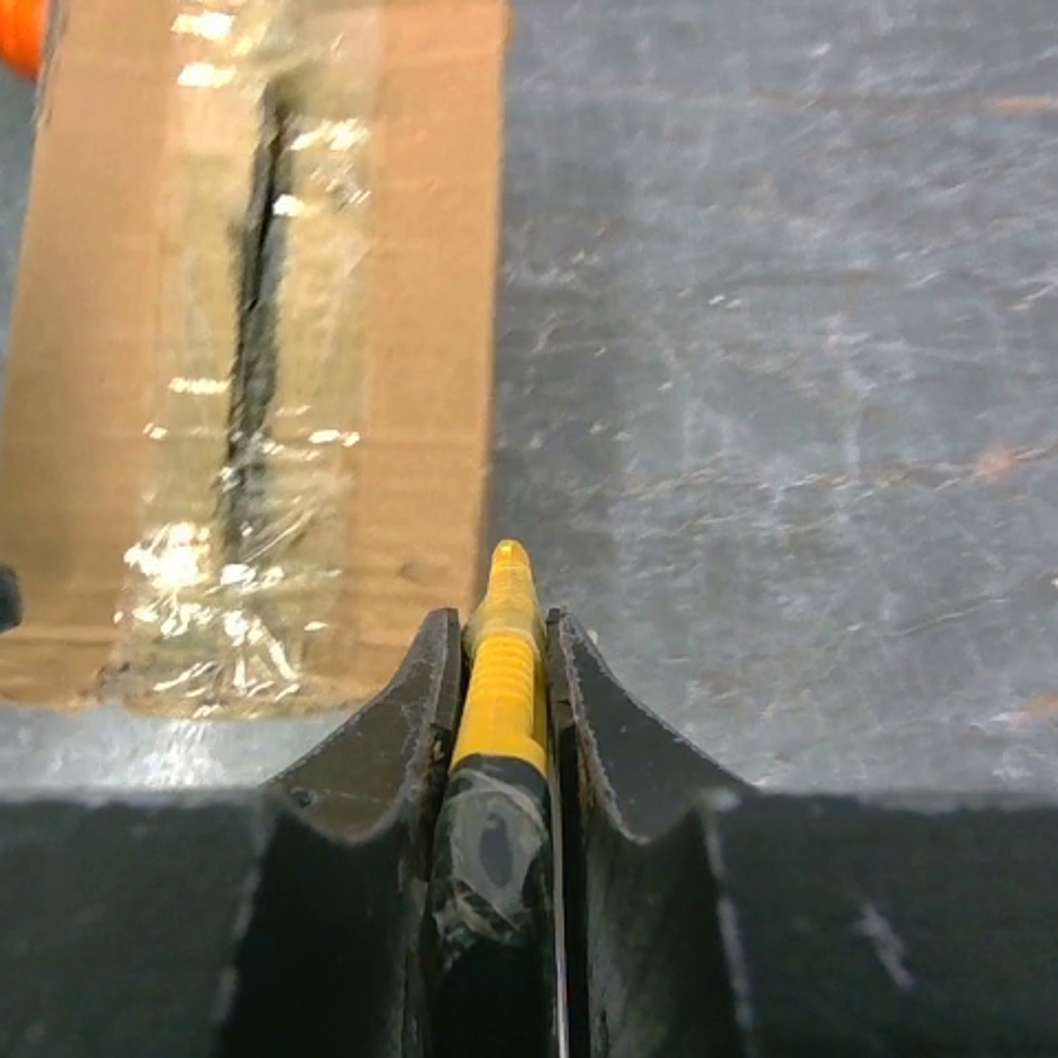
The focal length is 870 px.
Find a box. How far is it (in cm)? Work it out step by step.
Location: (133, 309)
Endpoints: (13, 333), (489, 370)
Size in pixels = sqrt((489 - 13)^2 + (370 - 333)^2) = 477 px
Actual size: about 11.6 cm
Depth = focal length * actual size / size in pixels = 870 * 11.6 / 477 = 21.2 cm
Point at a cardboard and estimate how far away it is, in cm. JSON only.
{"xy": [78, 457], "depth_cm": 20.2}
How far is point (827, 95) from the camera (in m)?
0.381
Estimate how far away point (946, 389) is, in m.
0.362
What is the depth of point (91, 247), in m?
0.212
